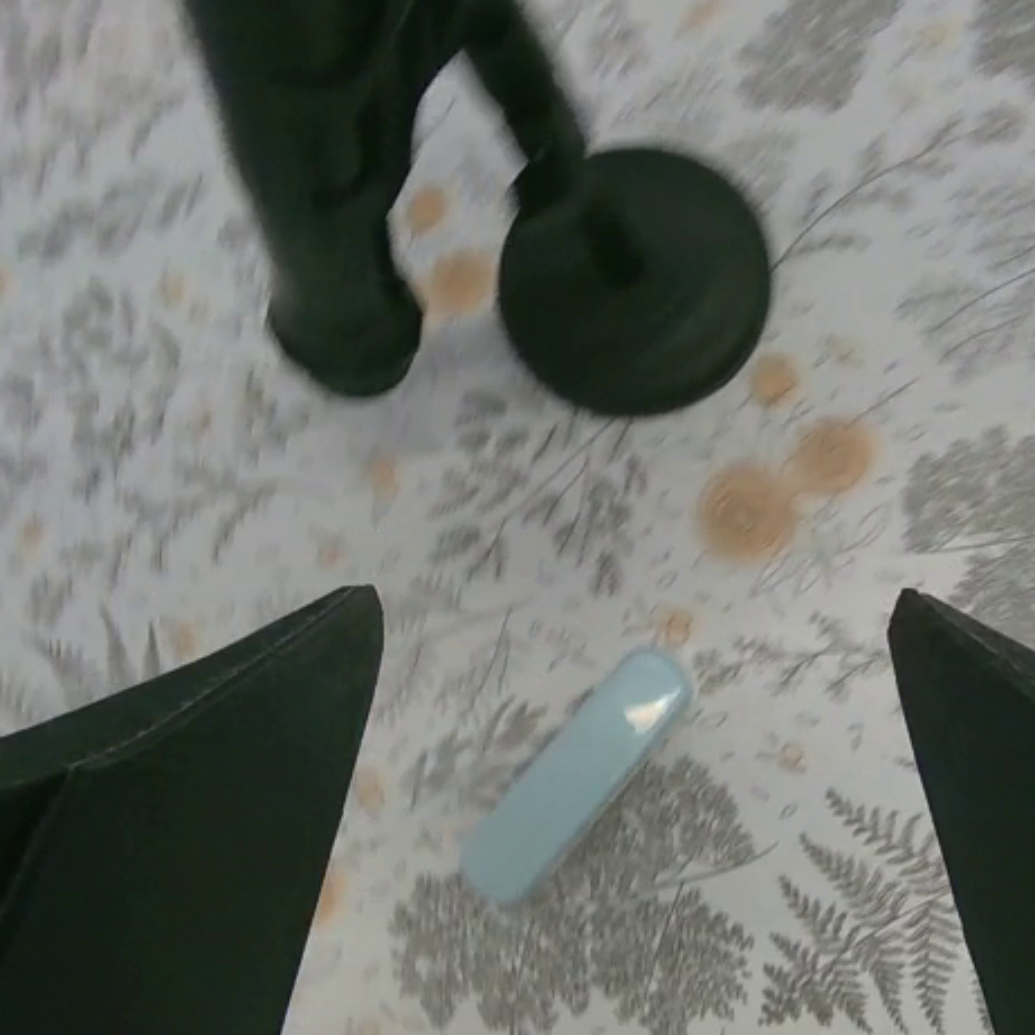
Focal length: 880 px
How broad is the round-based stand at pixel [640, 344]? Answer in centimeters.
About 10.9 cm
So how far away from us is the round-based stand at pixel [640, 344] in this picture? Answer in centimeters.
About 34.7 cm
